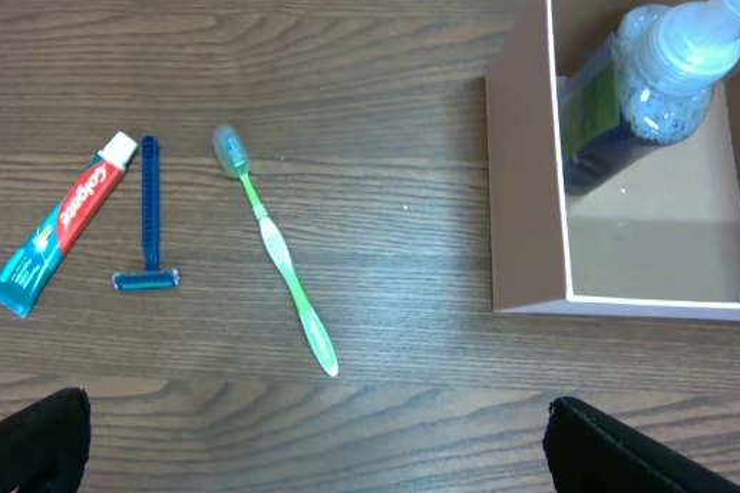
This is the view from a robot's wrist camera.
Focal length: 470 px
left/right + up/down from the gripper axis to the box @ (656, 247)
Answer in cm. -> The gripper should go 24.0 centimeters right and 7.3 centimeters down.
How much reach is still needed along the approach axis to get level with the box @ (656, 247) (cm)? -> Approx. 22.7 centimeters.
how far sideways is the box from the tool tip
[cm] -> For the box: 24.0 centimeters right.
